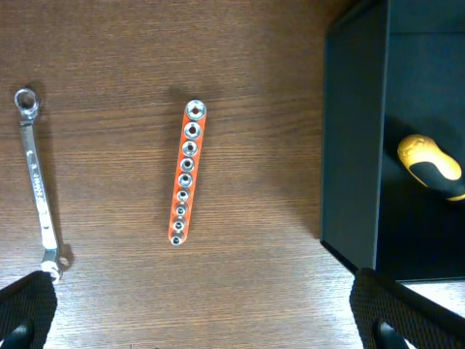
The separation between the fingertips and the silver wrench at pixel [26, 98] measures 24.3 centimetres.
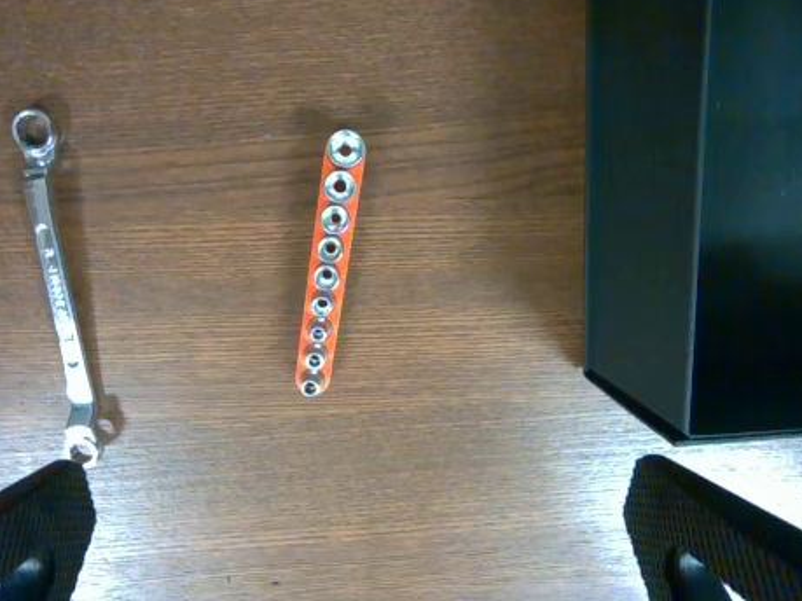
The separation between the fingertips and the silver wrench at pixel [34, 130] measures 24.2 centimetres.
